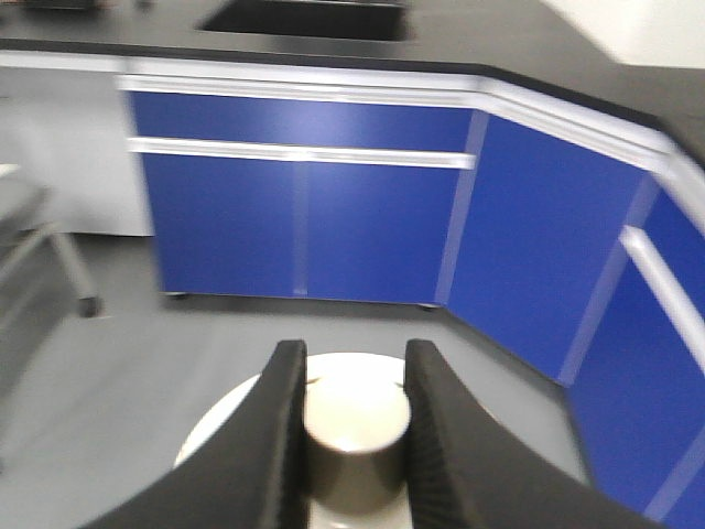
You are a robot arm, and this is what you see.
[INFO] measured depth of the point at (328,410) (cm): 11
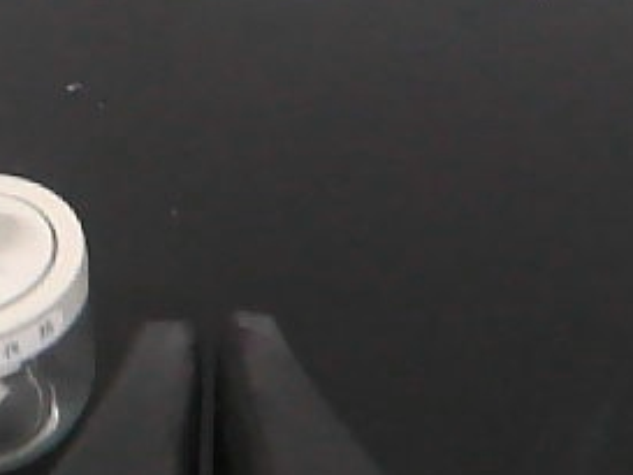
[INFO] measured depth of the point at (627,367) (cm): 47
